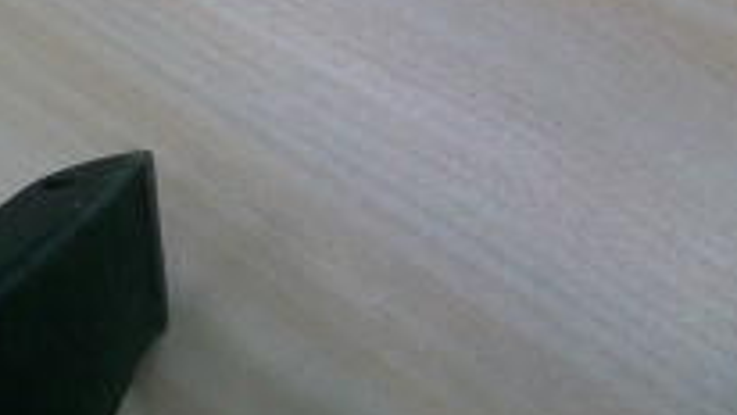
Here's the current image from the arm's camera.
Is the spot at pixel column 652, row 30 less than 5 cm out from the lens? Return JSON.
Answer: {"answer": false}
dist the spot at pixel column 652, row 30 to the spot at pixel column 169, row 266 (cm)? Return JSON.
Answer: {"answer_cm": 8}
Estimate the camera's range to the spot at pixel column 169, row 266. I need it in cm. Return JSON.
Answer: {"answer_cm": 11}
